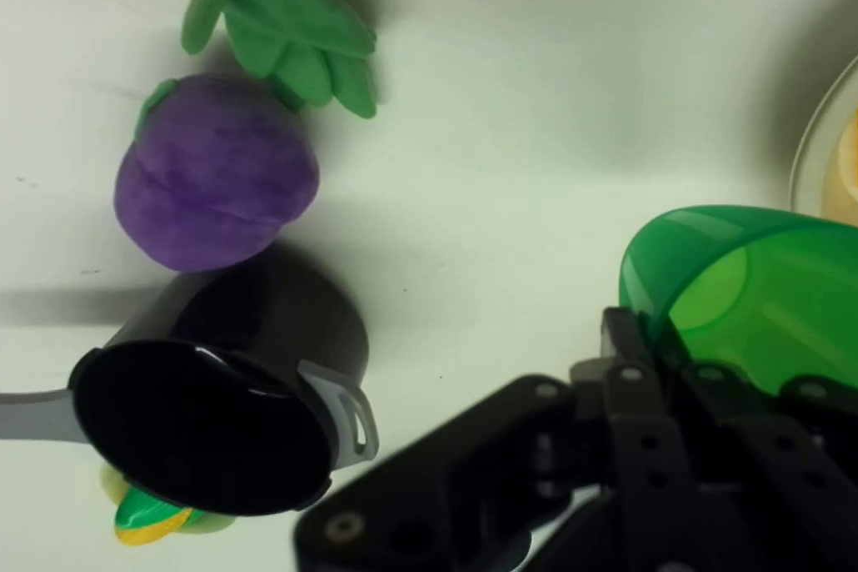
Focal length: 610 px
Is the purple plush toy less than 120 mm wide? Answer: Yes.
What horizontal direction, left or right, takes the purple plush toy to the green cup in this picture? Answer: Right.
is the purple plush toy down or up from the green cup in the photo? one word answer Answer: Up.
